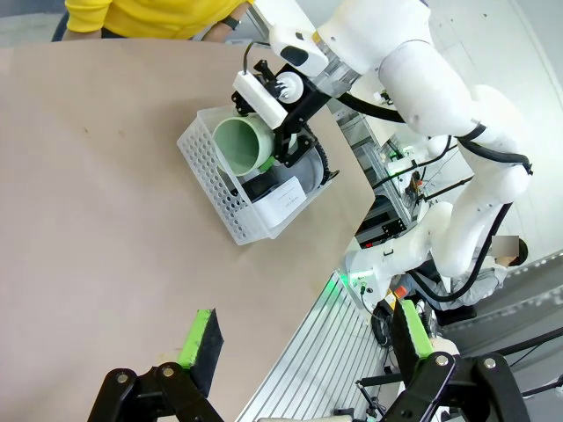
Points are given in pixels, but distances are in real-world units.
1. Measure the straight-line distance from the point at (x=249, y=161) to the point at (x=244, y=303).
22.2cm.
2. please estimate depth for the point at (x=65, y=56)
34.5cm.
3. Which of these is closer to the viewer: the point at (x=348, y=235) or the point at (x=208, y=220)?
The point at (x=208, y=220).
4. Let me check the distance from the basket at (x=230, y=210) to the point at (x=533, y=251).
294.0cm.
5. How far into the scene is the basket at (x=230, y=210), counting from the camera?
47.1cm.
6. Which is the more distant of the point at (x=533, y=251) and the point at (x=249, y=161)?
The point at (x=533, y=251).
7. Please report the distance between the lens and the point at (x=546, y=202).
205.1cm.
8. Estimate the distance that separates the point at (x=208, y=220) and the point at (x=65, y=56).
33.8cm.
